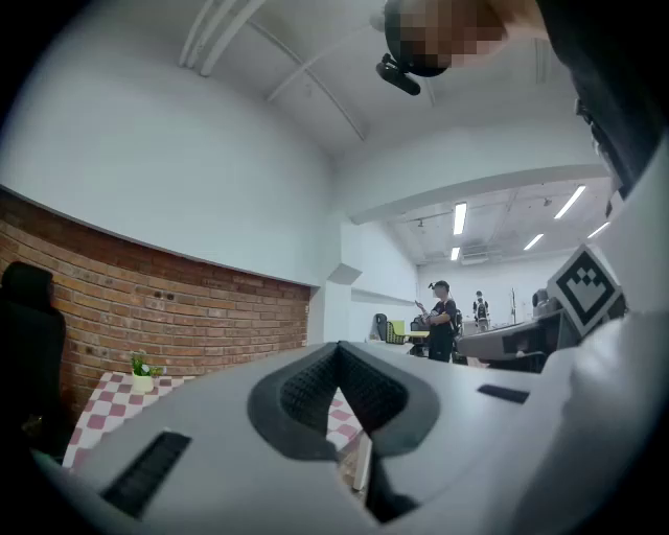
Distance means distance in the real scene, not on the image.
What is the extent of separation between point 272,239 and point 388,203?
102.2cm

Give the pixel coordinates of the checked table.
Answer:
(105, 402)

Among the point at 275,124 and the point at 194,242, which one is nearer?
the point at 194,242

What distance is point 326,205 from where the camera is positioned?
1.647m

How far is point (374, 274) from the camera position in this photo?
2.377 metres

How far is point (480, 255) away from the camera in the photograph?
4.311 m

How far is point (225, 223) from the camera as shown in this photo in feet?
2.620

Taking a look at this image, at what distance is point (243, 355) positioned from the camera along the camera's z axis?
0.890 metres

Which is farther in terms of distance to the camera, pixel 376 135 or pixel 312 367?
pixel 376 135

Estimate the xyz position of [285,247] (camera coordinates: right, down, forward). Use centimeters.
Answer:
(-37.5, -14.7, 115.4)

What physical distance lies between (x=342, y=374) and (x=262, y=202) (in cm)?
118.9

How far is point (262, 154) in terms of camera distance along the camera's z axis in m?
1.029

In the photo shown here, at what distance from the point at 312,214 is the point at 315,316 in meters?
0.942

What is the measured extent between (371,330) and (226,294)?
2155 millimetres

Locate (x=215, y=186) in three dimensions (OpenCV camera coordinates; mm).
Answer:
(-717, -481, 749)

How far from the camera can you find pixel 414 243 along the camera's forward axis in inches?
165.42

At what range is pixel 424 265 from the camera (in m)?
5.609

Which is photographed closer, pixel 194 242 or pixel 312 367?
pixel 312 367
